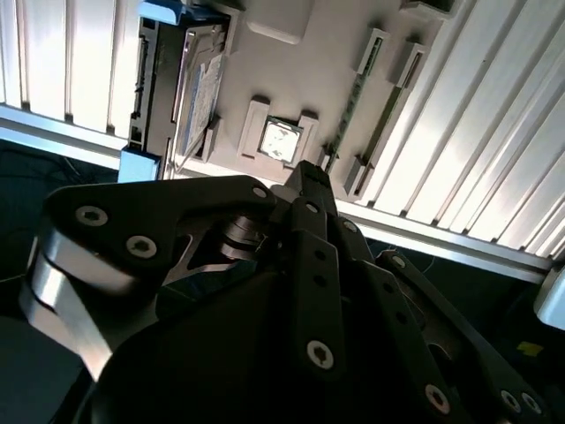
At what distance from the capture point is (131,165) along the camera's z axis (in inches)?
7.45

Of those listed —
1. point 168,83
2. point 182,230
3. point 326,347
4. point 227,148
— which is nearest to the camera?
point 326,347

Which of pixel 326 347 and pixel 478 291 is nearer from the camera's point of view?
pixel 326 347

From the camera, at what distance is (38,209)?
1.318 m

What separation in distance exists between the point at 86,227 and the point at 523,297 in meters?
1.849

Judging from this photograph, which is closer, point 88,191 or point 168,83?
point 88,191

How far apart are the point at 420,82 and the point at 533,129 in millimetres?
130

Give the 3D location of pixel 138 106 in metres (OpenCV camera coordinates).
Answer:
(-0.074, -0.053, 0.179)

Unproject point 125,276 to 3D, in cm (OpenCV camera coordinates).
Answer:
(-3.1, 1.3, 6.9)

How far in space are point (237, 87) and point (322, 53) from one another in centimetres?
8.1

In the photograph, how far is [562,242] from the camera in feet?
1.344

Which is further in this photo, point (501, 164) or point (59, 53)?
point (501, 164)

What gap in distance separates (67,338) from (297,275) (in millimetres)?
58

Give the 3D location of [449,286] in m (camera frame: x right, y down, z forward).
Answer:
(0.737, 0.335, 1.519)

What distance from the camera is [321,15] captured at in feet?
0.946

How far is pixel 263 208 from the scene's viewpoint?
0.366 feet

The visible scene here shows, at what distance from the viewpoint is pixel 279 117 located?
329mm

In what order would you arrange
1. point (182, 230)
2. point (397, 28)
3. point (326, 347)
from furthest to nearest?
point (397, 28) > point (182, 230) > point (326, 347)

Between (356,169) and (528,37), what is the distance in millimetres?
187

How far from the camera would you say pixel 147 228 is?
0.079 m

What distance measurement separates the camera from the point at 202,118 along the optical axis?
267mm

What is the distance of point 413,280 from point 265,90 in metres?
0.248

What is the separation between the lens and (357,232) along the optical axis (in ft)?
0.426
